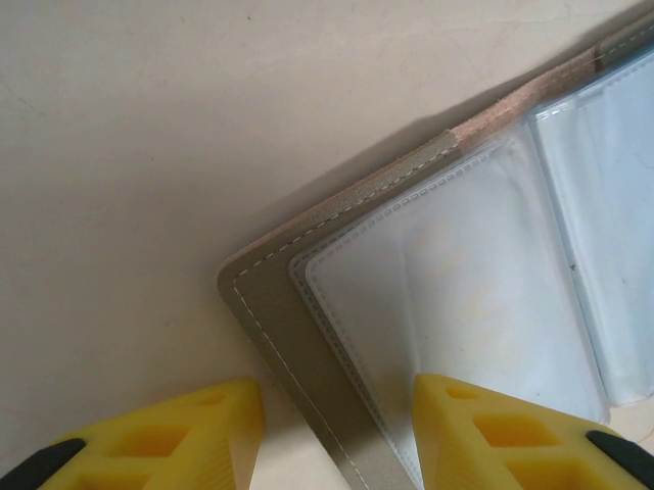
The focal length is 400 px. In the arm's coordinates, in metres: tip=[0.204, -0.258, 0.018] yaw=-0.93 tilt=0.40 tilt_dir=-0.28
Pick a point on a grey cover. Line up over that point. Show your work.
Grey cover: pixel (276, 306)
Going straight down, the gripper lands at: (334, 393)
Offset right in the image ~ -0.012 m
Offset up in the image ~ 0.024 m
Image right, in the arm's axes = (cos(yaw), sin(yaw)) = (cos(-0.93), sin(-0.93)) = (0.598, -0.802)
Image up, in the arm's axes = (-sin(yaw), cos(yaw)) = (0.802, 0.598)
Move = offset right * image right + offset up * image up = -0.012 * (0.598, -0.802) + 0.024 * (0.802, 0.598) = (0.012, 0.024) m
Target = tip + move = (0.204, -0.258) + (0.012, 0.024) = (0.216, -0.234) m
Length of the move = sqrt(0.012**2 + 0.024**2) = 0.027 m
Already lined up (within 0.02 m)? 0.027 >= 0.02, so no
